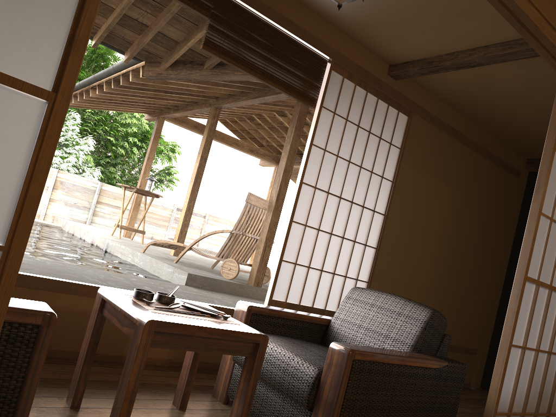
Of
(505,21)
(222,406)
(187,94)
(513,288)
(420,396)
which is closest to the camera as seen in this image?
(513,288)

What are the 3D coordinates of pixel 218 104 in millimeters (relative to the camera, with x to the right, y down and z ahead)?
(-747, -1415, 5997)

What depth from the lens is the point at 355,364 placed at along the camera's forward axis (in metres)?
1.97

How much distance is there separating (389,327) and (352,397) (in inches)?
26.9

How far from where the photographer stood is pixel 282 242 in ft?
11.1

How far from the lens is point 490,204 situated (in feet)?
16.2

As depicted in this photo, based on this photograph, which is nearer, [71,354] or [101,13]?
[71,354]

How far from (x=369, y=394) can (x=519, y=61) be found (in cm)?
251

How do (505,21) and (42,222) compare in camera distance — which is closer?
(505,21)

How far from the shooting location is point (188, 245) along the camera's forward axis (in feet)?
15.7

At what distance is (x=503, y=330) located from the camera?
2.06m

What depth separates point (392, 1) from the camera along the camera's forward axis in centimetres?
295

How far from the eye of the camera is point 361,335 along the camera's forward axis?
2657 millimetres

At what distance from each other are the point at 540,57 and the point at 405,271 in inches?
76.9

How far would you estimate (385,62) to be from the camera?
149 inches

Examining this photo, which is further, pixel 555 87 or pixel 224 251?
pixel 224 251

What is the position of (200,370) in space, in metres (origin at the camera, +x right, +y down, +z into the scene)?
(-0.49, 0.95, 3.02)

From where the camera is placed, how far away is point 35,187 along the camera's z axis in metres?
0.90

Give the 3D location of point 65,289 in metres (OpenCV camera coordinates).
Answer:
(-1.12, 0.37, 2.53)

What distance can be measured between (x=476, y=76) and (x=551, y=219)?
72.0 inches

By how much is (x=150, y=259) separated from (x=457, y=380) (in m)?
3.18

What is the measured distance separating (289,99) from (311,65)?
2594 millimetres

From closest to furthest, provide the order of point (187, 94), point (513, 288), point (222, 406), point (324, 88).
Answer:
1. point (513, 288)
2. point (222, 406)
3. point (324, 88)
4. point (187, 94)
